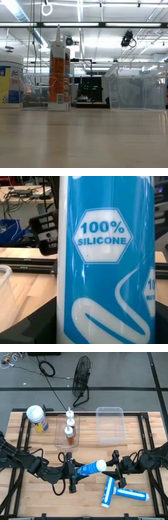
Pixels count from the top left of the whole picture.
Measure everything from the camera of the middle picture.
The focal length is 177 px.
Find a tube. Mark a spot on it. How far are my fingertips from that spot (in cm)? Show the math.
Where the fingertips would meet: at (101, 304), depth ~ 11.0 cm
Tube: at (106, 277), depth ~ 6.6 cm
Forward = object depth - fingertip depth = 6.6 - 11.0 = -4.4 cm
Right of the fingertips ~ -0.2 cm
Down from the fingertips ~ -1.8 cm
Distance = sqrt(forward**2 + right**2 + down**2) = sqrt((-4.4)**2 + (-0.2)**2 + (-1.8)**2) = 4.8 cm
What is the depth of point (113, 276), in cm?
6.6
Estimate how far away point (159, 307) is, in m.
0.086
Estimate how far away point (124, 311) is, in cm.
6.7
